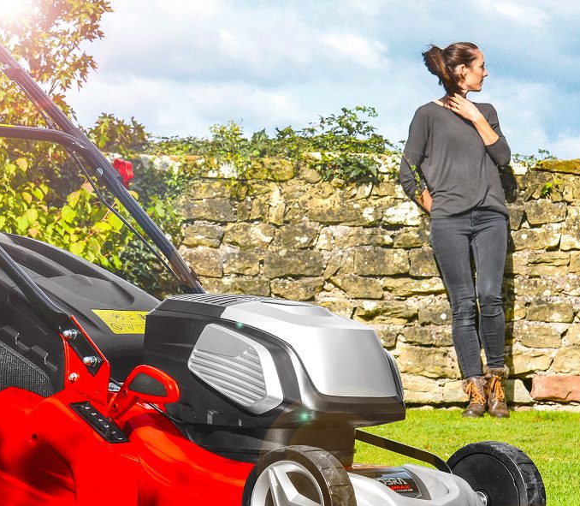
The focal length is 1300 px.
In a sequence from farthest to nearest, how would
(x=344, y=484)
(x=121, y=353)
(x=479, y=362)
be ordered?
(x=479, y=362) → (x=121, y=353) → (x=344, y=484)

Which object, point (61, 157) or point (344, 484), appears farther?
point (61, 157)

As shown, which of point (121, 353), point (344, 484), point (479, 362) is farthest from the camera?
point (479, 362)

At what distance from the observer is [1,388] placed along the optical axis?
499cm

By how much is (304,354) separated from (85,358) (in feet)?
3.03

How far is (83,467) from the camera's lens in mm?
4378

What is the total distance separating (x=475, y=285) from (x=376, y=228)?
0.87 metres

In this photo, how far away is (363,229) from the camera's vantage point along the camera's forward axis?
31.7 feet

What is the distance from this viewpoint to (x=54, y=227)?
8.98 m

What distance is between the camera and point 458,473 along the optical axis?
4640 millimetres

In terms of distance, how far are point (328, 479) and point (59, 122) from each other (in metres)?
2.60

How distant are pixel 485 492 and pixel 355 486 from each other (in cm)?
63

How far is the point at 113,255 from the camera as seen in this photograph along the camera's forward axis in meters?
9.43

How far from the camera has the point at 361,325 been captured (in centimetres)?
435

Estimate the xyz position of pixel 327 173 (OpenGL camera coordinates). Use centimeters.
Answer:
(28, 60, -983)

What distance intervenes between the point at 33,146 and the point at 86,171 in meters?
3.66

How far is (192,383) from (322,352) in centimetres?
50

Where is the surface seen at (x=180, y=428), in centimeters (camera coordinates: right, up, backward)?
(-37, -60, -439)

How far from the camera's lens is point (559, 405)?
9.51m

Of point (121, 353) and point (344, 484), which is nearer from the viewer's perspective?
point (344, 484)

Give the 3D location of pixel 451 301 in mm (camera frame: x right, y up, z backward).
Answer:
(1136, -345, -9191)

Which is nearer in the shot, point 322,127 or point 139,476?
point 139,476

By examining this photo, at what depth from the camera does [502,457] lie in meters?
4.47
